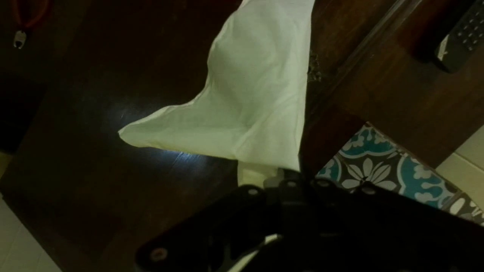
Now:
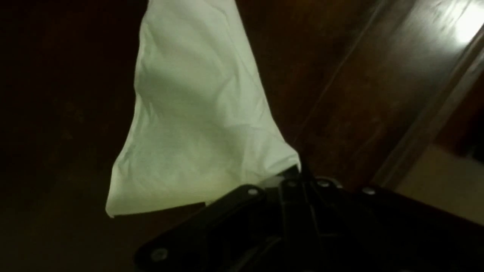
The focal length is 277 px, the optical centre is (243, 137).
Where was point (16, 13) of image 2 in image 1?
out of view
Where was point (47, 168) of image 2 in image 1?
[160, 36]
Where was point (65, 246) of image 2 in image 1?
[163, 89]
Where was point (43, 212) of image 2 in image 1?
[153, 65]
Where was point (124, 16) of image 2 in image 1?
out of view
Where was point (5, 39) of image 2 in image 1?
out of view
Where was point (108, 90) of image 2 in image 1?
out of view
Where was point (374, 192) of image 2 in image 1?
on the gripper
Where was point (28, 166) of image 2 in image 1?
[148, 34]
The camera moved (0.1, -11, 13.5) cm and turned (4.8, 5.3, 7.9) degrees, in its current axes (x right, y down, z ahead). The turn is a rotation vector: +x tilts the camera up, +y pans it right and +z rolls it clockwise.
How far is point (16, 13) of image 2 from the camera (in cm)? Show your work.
Match in image 1: out of view, so can't triangulate
Depth by eye ≈ 21.2 cm
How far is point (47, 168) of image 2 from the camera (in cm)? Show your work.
Match in image 1: (160, 36)
Lens distortion: small
Without the rotation = (160, 36) rotated by (-4.8, -5.3, -7.9) degrees = (122, 73)
Disparity in y = 73 − 168 = -95 px
Pixels from centre = 73 − 137 = -64 px
Depth = (focal length × move down − pixels from centre × move ahead) ÷ disparity = (277 × (-11) − (-64) × 13.5) ÷ (-95) = (-3047 − (-864)) ÷ (-95) = -2183 ÷ (-95) = 23.0 cm
